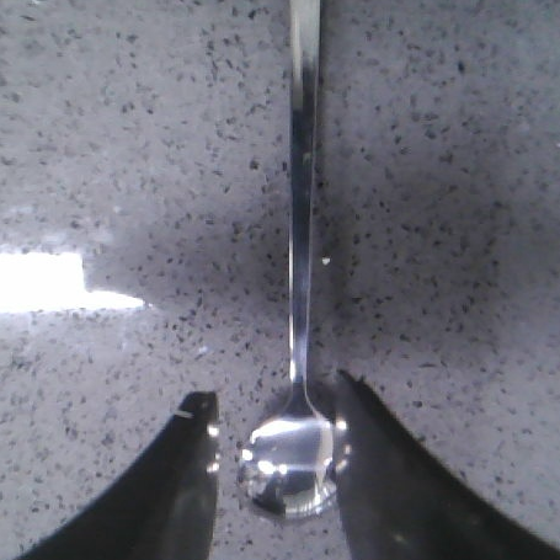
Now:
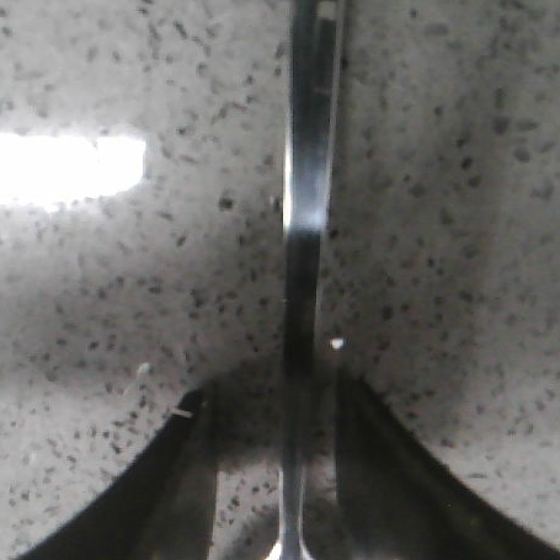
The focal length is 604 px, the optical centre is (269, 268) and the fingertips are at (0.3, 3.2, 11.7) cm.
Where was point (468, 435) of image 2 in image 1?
[418, 331]
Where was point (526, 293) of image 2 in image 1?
[444, 225]
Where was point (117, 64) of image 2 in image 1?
[193, 83]
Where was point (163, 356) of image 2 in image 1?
[213, 268]
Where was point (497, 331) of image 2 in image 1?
[429, 252]
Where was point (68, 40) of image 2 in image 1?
[167, 69]
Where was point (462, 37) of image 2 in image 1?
[387, 66]
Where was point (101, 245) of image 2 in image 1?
[179, 192]
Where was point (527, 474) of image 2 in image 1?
[463, 364]
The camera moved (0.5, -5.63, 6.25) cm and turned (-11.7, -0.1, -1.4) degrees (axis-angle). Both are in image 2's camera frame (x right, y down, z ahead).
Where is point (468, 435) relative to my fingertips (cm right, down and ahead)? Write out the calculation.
Match in image 1: (418, 331)
Lens distortion: small
Without the rotation = (418, 331) rotated by (11.7, 0.1, 1.4) degrees = (419, 211)
Parallax in y = 211 - 435 = -224 px
Pixels from centre = 211 - 268 = -57 px
Depth = (focal length * move down - pixels from centre * move ahead) / parallax = (604 * (-5.63) - (-57) * 6.25) / (-224) = (-3400.52 - (-356.25)) / (-224) = -3044.27 / (-224) = 13.6 cm
Right of the camera = (x - centre x) * depth / focal length = (468 - 269) * 13.6 / 604 = 4.5 cm
Down from the camera = (y - centre y) * depth / focal length = (435 - 268) * 13.6 / 604 = 3.8 cm
Offset = (right, down, depth) - fingertips = (4.5, 3.8, 13.6) - (0.3, 3.2, 11.7) = (4.2, 0.6, 1.9) cm
Would the fingertips close on that exact spot? no
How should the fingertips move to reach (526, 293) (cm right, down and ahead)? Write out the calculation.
Match in image 1: (444, 225)
Lens distortion: small
Without the rotation = (444, 225) rotated by (11.7, 0.1, 1.4) degrees = (454, 102)
Parallax in y = 102 - 293 = -191 px
Pixels from centre = 102 - 268 = -166 px
Depth = (focal length * move down - pixels from centre * move ahead) / parallax = (604 * (-5.63) - (-166) * 6.25) / (-191) = (-3400.52 - (-1037.5)) / (-191) = -2363.02 / (-191) = 12.4 cm
Right of the camera = (x - centre x) * depth / focal length = (526 - 269) * 12.4 / 604 = 5.3 cm
Down from the camera = (y - centre y) * depth / focal length = (293 - 268) * 12.4 / 604 = 0.5 cm
Offset = (right, down, depth) - fingertips = (5.3, 0.5, 12.4) - (0.3, 3.2, 11.7) = (5.0, -2.7, 0.7) cm
Would the fingertips close on that exact spot? no
